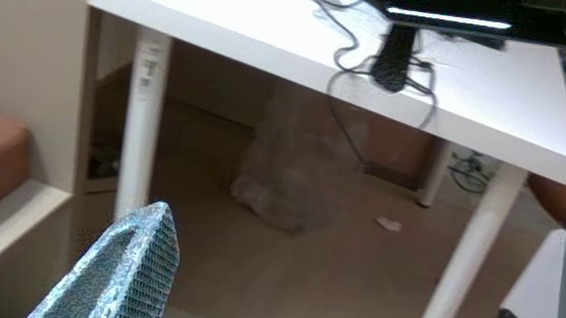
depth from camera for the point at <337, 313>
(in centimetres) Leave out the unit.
152
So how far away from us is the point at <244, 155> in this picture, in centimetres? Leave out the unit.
200
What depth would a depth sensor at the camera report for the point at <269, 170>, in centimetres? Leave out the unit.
178
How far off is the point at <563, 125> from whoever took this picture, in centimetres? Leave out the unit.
81
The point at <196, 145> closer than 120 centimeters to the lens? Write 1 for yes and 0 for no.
0
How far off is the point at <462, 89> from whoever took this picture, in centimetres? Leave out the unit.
81
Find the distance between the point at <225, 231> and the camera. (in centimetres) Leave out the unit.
167
